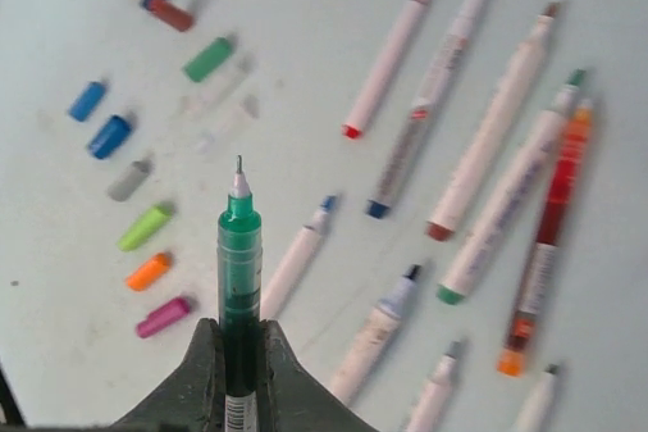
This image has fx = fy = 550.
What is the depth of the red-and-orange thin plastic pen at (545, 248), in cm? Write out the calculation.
Physical span ≈ 12.1 cm
Edge pixels: (509, 375), (588, 98)
Apparent span = √((588 − 509)² + (375 − 98)²) = 288 px
Depth = focal length × physical span ÷ apparent span = 550 × 12.1 ÷ 288 = 23.1 cm
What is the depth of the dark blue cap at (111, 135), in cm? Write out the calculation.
Physical span ≈ 3.3 cm
Edge pixels: (95, 156), (124, 120)
Apparent span = √((124 − 95)² + (156 − 120)²) = 46 px
Depth = focal length × physical span ÷ apparent span = 550 × 3.3 ÷ 46 = 39.5 cm
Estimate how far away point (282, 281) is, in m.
0.30
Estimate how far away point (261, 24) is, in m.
0.33
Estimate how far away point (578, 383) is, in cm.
22.7
